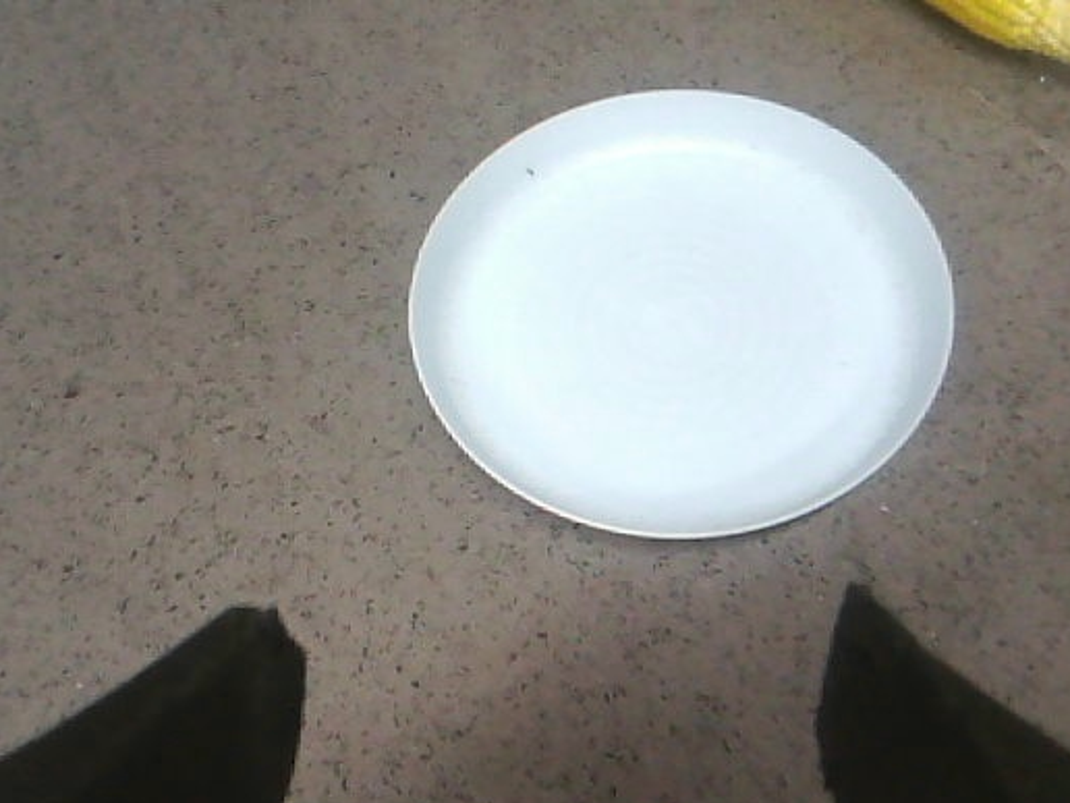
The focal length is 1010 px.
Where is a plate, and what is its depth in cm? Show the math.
Location: (681, 295)
Endpoints: (409, 315), (952, 315)
Span in pixels = 952 - 409 = 543 px
Actual span ~ 18.2 cm
Depth = focal length * actual span / span in pixels = 1010 * 18.2 / 543 = 33.9 cm
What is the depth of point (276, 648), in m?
0.108
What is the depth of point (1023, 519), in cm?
32.2
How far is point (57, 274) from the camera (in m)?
0.396
